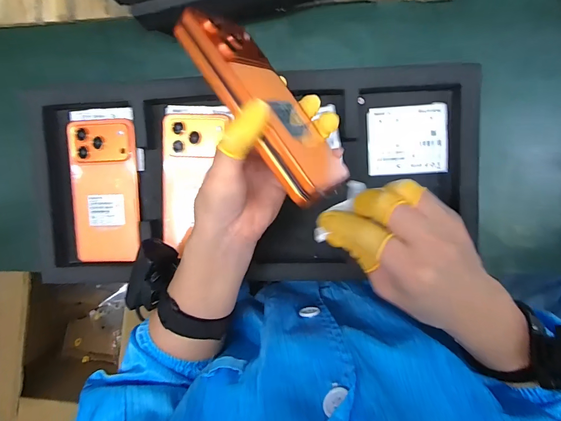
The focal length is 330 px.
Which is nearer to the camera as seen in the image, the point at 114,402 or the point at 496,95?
the point at 114,402

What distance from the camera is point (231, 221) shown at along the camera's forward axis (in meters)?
0.254

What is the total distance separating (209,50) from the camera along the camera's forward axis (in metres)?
0.224

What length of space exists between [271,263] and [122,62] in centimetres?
27.6

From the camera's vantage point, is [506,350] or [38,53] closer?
[506,350]

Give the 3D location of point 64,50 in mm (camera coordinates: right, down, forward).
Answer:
(-248, -184, 379)

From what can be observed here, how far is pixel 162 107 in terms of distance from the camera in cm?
37.6

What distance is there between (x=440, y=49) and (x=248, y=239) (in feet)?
1.010

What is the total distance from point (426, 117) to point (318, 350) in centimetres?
27.1

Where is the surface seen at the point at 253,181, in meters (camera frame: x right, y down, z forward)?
(-0.021, -0.022, 0.255)

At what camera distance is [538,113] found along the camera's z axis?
0.367 metres

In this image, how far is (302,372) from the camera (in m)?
0.235

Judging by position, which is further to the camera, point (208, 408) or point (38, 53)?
point (38, 53)

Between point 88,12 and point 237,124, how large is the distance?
0.299m

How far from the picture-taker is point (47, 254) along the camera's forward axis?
38.1cm

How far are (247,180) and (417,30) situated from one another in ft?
0.906

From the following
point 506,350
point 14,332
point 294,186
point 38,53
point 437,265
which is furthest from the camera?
point 14,332

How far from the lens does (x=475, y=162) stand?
345mm

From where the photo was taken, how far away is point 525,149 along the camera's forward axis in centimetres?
37.4

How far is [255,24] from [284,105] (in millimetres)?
167

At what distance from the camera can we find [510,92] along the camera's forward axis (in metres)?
0.371

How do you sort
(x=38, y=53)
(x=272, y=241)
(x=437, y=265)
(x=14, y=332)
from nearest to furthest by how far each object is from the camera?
(x=437, y=265)
(x=272, y=241)
(x=38, y=53)
(x=14, y=332)

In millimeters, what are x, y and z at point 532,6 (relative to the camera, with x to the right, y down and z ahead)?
(274, -222, 359)
